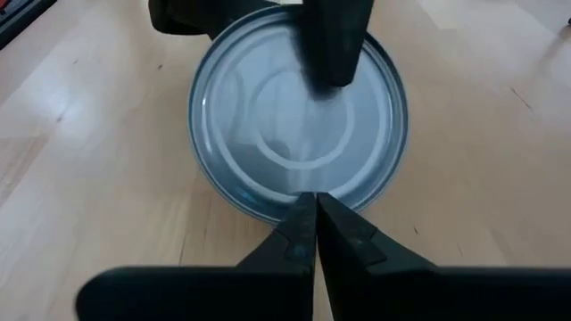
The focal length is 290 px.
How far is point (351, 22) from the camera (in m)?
0.101
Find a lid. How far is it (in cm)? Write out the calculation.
Pixel: (290, 139)
Opposite edges: (189, 127), (404, 96)
Size in the image = √((404 − 189)² + (127 − 96)²) = 217 px
Actual size ≈ 8.9 cm
Distance from the camera = focal length × actual size / size in the image = 290 × 8.9 / 217 = 11.9 cm
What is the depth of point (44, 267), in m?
0.120
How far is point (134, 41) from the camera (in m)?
0.230
